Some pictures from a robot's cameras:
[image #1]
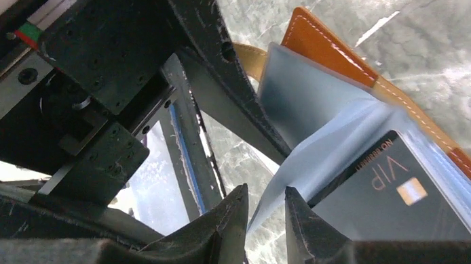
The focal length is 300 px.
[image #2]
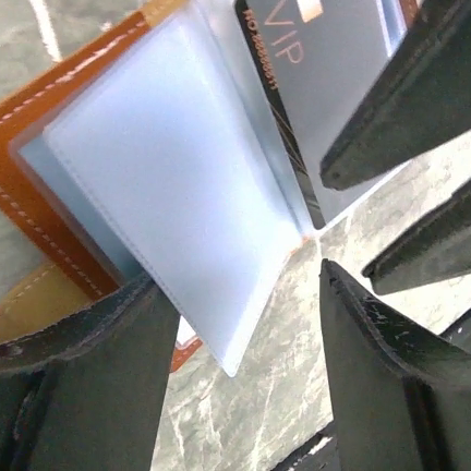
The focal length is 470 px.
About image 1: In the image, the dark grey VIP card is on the right.
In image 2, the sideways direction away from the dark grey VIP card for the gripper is left.
